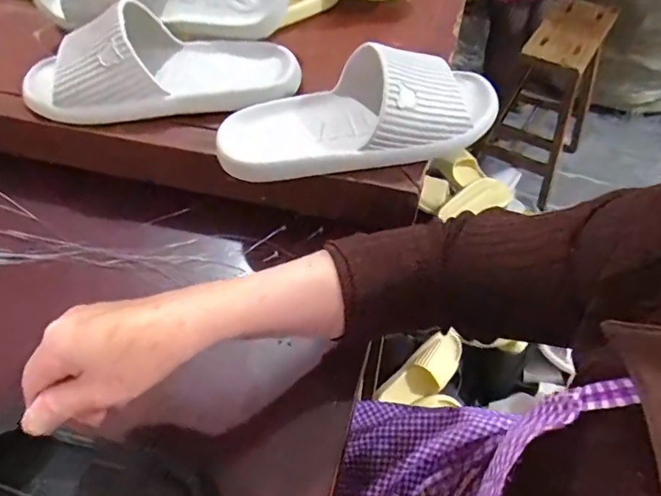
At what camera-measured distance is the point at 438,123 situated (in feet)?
1.44

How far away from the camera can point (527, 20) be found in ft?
5.27

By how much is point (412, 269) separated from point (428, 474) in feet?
0.91

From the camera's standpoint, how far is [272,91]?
0.50 m

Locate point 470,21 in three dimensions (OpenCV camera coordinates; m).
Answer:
(0.562, -0.912, 1.943)

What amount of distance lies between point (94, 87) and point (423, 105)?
1.037 ft

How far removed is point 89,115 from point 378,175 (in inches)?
11.58

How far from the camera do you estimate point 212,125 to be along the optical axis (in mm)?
491

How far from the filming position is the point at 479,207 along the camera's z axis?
4.515ft

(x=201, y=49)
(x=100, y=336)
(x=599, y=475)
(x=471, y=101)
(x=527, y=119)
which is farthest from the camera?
(x=527, y=119)

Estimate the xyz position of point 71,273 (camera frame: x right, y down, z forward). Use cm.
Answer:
(-25.6, 2.5, 48.5)

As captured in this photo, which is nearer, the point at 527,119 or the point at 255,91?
the point at 255,91

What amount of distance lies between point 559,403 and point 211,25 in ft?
1.62

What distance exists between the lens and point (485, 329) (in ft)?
1.18

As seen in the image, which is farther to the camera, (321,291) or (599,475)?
(321,291)

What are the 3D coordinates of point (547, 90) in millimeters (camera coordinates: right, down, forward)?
(761, -554, 1697)

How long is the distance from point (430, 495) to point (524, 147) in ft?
3.97

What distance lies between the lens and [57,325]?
29.6 centimetres

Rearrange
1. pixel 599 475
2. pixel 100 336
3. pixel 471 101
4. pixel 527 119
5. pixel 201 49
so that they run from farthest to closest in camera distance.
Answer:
pixel 527 119 > pixel 201 49 > pixel 471 101 > pixel 100 336 > pixel 599 475

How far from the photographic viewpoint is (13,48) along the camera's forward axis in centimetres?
58.1

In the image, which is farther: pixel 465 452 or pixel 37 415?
pixel 465 452

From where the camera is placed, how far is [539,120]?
1.82 metres

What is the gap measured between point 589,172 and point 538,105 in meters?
0.30
